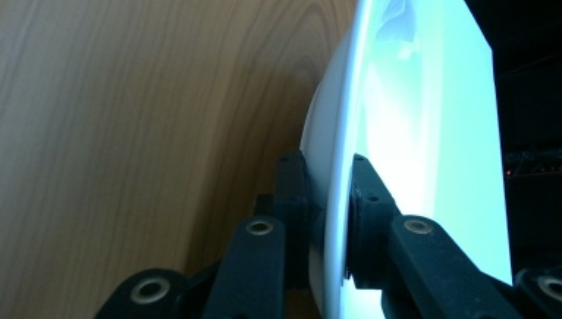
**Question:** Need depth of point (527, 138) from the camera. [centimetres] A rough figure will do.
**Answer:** 138 centimetres

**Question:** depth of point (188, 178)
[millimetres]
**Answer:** 139 millimetres

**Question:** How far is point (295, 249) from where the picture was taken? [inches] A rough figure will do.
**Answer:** 3 inches

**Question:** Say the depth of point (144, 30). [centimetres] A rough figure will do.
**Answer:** 14 centimetres

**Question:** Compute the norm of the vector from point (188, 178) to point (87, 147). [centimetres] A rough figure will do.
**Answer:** 4 centimetres

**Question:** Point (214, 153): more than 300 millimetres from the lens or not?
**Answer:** Nope

